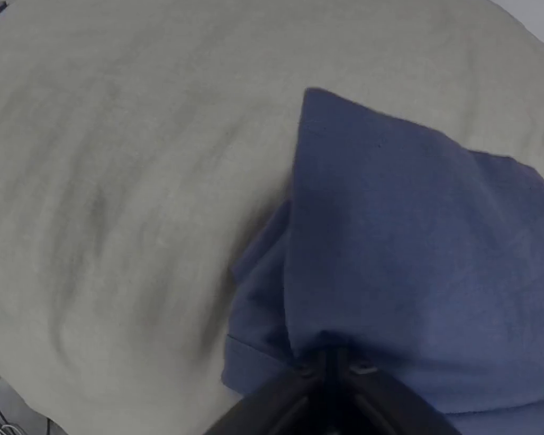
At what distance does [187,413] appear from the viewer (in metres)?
0.11

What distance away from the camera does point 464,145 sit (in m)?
0.20

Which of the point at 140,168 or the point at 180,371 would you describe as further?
the point at 140,168

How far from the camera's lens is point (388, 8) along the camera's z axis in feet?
1.00

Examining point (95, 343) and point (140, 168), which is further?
point (140, 168)

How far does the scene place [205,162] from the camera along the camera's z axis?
6.50 inches

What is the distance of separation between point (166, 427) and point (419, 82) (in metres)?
0.31

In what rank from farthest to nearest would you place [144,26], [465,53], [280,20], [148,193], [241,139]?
1. [465,53]
2. [280,20]
3. [144,26]
4. [241,139]
5. [148,193]

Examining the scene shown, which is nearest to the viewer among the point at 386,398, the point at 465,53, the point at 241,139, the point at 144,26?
the point at 386,398

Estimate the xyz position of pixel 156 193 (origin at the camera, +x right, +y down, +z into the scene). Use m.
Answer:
(-0.061, -0.013, 0.154)

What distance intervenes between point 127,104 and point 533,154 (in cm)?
35.7

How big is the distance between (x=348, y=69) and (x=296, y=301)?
193 mm

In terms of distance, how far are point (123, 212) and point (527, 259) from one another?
0.26 meters

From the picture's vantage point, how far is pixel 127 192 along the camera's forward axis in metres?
0.15

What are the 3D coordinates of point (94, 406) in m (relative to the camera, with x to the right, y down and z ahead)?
(-0.085, 0.083, 0.106)

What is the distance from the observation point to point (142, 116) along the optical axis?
6.91 inches

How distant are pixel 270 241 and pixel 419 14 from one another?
1.288 feet

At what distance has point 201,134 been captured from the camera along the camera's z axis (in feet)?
0.57

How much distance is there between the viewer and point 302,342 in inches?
4.34

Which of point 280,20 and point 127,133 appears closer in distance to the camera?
point 127,133

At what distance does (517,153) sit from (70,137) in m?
0.36

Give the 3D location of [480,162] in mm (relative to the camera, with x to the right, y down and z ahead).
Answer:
(164, -46, 197)

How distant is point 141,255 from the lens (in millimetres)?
139
